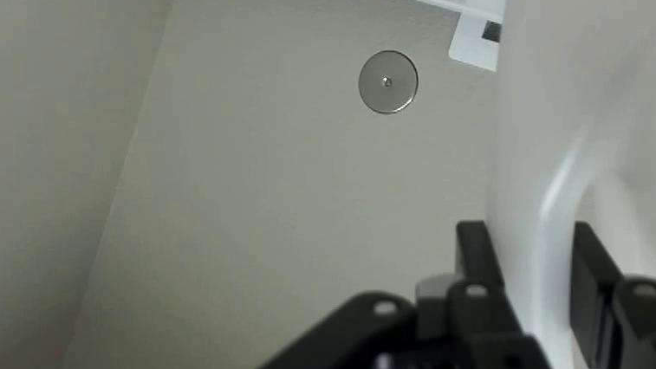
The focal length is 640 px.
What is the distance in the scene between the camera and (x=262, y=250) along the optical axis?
44.20 inches

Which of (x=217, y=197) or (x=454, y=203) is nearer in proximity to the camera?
(x=454, y=203)

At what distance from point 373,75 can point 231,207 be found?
0.34 metres

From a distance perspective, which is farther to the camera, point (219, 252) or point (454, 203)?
point (219, 252)

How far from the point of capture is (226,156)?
114.9 centimetres

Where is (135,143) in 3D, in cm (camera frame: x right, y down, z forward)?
(-34.7, -7.5, 121.4)

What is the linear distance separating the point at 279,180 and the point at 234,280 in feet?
0.64

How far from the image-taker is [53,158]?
108.0 centimetres

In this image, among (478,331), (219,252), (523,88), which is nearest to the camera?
(478,331)

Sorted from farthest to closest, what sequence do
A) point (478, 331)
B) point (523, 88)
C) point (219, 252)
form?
point (219, 252), point (523, 88), point (478, 331)

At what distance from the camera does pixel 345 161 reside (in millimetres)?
1070

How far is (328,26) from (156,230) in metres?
0.48

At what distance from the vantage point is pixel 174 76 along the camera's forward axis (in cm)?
118.7

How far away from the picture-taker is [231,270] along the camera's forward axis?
114.3 cm

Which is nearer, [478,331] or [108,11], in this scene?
[478,331]

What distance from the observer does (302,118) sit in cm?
109.8

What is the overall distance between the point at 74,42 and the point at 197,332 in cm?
52.4

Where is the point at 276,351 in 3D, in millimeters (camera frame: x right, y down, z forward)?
(-87, 288, 1111)

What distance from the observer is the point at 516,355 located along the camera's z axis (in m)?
0.10

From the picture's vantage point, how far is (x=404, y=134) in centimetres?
103.4

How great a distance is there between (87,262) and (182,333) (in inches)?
8.78

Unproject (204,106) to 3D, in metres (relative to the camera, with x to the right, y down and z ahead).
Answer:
(-0.216, -0.139, 1.165)

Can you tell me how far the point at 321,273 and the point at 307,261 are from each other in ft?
0.10
